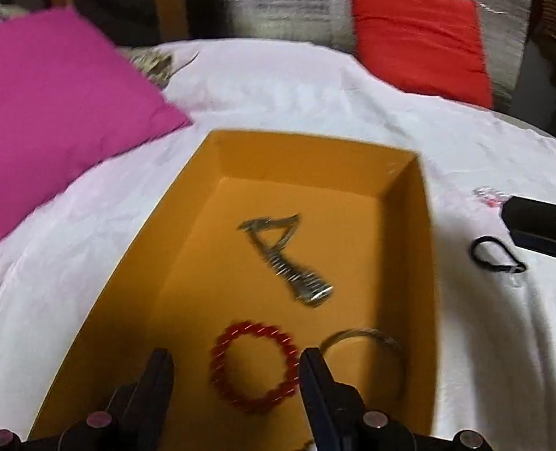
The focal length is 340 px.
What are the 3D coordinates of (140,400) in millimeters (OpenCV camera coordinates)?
(-37, 47, 77)

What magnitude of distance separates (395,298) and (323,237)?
83mm

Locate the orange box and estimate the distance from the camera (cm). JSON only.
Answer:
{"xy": [424, 246], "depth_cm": 22.5}

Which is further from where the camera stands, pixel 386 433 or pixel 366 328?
pixel 366 328

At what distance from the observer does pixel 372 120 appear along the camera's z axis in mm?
504

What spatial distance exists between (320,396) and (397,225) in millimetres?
242

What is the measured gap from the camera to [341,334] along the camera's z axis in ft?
0.725

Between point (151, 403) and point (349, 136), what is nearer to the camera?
point (151, 403)

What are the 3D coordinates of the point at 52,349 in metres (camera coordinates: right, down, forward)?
(-0.181, 0.096, 0.212)

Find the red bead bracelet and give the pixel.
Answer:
(255, 367)

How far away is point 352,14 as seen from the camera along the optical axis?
2.712 ft

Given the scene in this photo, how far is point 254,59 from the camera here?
614 millimetres

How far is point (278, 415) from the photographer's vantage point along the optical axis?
0.590ft

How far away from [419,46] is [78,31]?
0.791m

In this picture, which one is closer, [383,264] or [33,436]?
[33,436]

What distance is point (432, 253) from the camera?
205 millimetres

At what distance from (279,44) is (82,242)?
23.18 inches

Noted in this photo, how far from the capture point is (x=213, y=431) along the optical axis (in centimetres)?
17.2

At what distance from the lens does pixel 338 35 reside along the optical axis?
943mm
